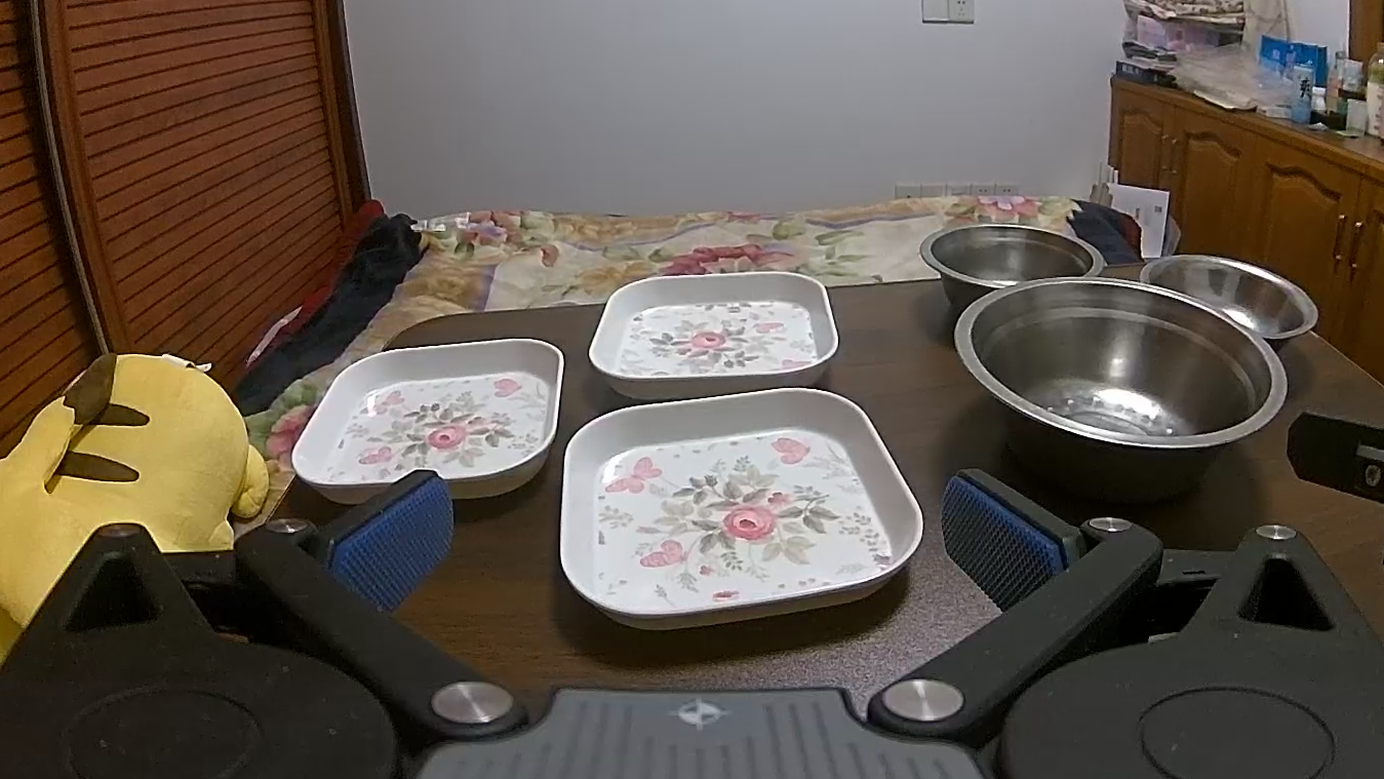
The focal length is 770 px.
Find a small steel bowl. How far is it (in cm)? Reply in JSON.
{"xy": [1251, 296], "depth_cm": 42.5}
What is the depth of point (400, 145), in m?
2.158
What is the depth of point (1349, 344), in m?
1.118
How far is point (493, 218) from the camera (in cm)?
147.7
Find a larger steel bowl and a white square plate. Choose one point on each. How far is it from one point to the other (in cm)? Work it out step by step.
Larger steel bowl: at (1119, 384), depth ≈ 37.5 cm
White square plate: at (760, 504), depth ≈ 32.8 cm
Offset across the image ≈ 20.8 cm
Depth offset = 37.5 - 32.8 = 4.7 cm
Distance = √(offset across the image² + depth offset²) = √(20.8² + 4.7²) = 21.3 cm
